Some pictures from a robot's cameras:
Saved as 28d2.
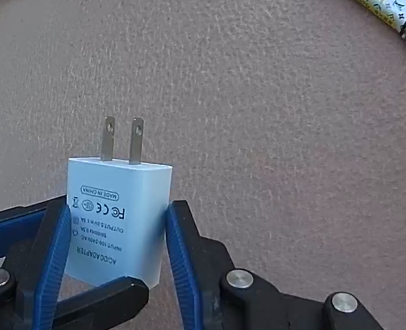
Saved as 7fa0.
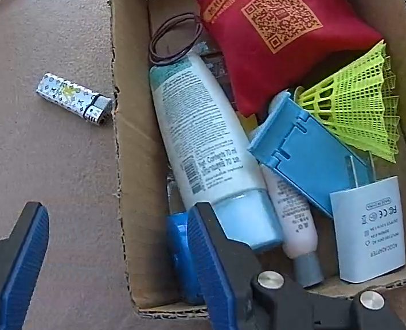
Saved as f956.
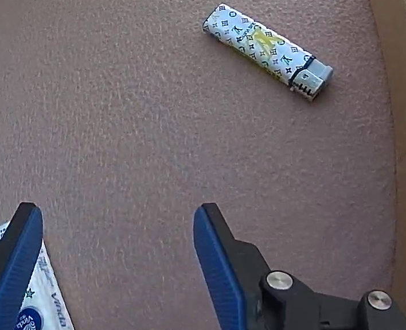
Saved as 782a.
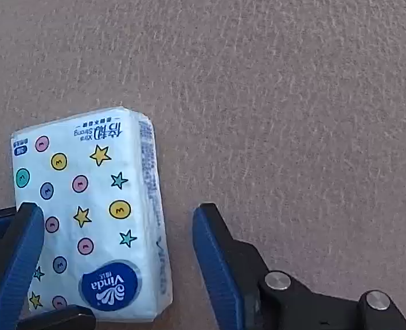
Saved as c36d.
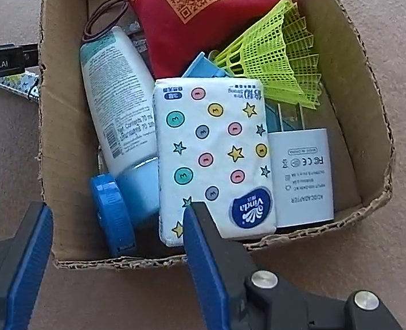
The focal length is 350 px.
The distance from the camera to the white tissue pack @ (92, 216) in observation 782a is 12 cm.
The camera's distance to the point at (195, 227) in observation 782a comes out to 12 cm.
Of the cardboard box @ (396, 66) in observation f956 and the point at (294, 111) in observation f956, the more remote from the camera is the point at (294, 111) in observation f956.
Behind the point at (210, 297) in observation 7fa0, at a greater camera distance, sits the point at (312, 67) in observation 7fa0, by 11 cm.
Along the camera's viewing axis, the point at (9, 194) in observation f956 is 22 cm out.
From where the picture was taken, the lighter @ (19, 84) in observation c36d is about 27 cm away.
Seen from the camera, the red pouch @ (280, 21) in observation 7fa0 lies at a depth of 19 cm.
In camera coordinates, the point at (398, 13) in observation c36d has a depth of 22 cm.
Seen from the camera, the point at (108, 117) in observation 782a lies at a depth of 12 cm.
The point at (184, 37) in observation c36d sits 21 cm from the camera.
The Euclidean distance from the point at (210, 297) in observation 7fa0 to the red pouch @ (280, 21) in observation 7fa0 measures 16 cm.
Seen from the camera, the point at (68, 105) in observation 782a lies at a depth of 15 cm.
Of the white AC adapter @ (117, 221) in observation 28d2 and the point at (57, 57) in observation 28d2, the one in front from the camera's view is the white AC adapter @ (117, 221) in observation 28d2.
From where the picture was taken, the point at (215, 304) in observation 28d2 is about 8 cm away.
